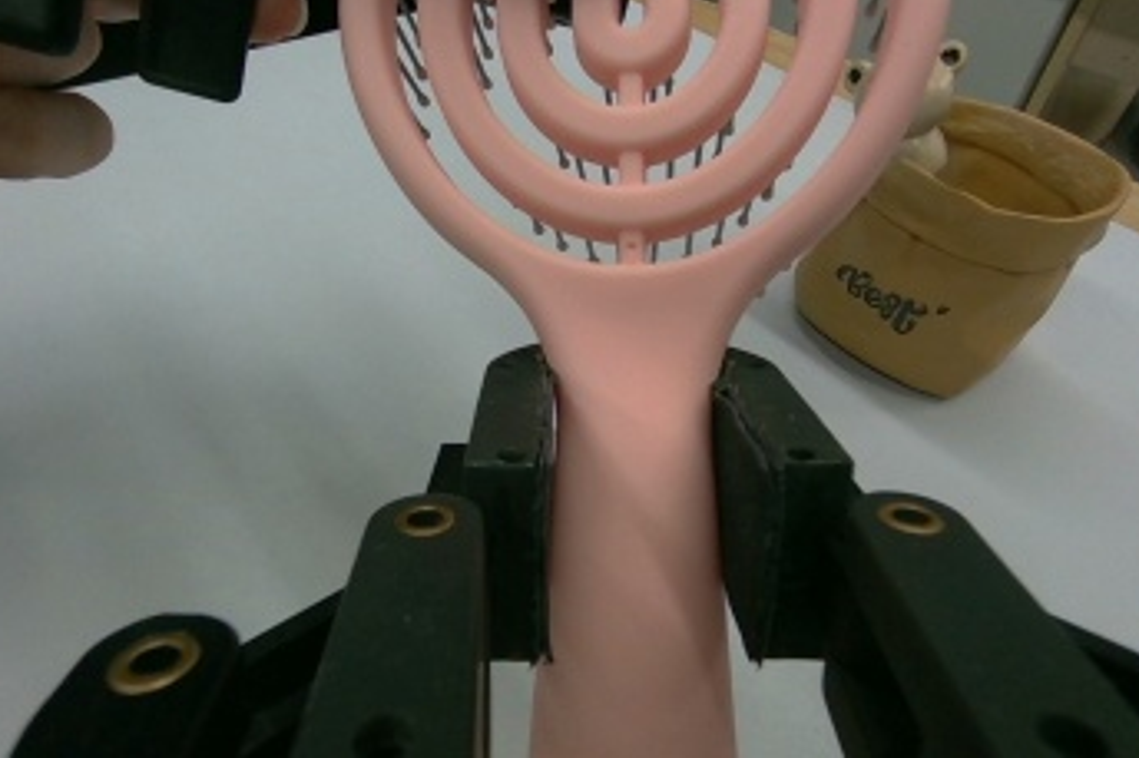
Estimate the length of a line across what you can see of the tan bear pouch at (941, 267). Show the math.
Physical size: about 9.8 cm
Edges: (858, 356), (1066, 134)
Size in the image = sqrt((1066 - 858)^2 + (356 - 134)^2) = 304 px
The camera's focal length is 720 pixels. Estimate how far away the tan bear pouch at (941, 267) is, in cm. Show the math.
Depth = focal length * physical size / size in the image = 720 * 9.8 / 304 = 23.2 cm
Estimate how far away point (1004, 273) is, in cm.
21.4
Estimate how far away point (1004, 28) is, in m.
1.226
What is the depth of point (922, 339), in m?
0.238
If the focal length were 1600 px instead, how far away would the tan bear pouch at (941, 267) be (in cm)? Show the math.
Depth = focal length * physical size / size in the image = 1600 * 9.8 / 304 = 51.6 cm
